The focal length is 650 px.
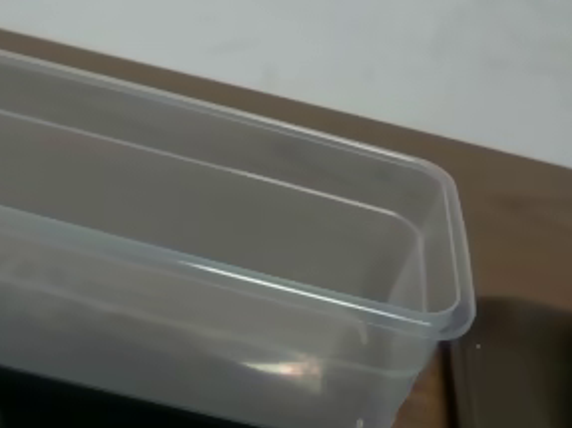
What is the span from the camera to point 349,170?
0.334 metres

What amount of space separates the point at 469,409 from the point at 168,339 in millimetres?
164

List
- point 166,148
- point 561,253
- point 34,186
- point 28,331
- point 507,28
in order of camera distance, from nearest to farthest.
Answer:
1. point 28,331
2. point 166,148
3. point 34,186
4. point 561,253
5. point 507,28

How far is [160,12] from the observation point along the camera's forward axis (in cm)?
58.5

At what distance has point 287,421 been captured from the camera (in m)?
0.276

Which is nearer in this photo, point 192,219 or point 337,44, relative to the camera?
point 192,219

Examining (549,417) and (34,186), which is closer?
(549,417)

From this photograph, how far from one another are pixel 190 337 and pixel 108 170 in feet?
0.462

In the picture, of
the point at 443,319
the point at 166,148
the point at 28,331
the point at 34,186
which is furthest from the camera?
the point at 34,186

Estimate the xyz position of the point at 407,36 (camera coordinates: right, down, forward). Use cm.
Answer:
(10.8, -15.8, 57.0)

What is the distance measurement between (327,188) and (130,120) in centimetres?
10.9

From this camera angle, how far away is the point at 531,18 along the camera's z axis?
1.799ft

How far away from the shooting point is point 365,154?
32.7cm

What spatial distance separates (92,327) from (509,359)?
0.233m

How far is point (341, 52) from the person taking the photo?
58.5 cm

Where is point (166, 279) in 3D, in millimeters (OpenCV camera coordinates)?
(-43, 24, 236)

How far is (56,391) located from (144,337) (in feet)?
0.121

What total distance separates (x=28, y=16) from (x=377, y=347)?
0.512m

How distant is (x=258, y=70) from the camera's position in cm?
60.3

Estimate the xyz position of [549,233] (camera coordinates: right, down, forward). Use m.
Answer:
(0.206, 0.016, 0.503)

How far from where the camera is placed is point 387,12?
56.0 cm

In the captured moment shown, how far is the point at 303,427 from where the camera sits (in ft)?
0.909

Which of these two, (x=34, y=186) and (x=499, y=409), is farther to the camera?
(x=34, y=186)
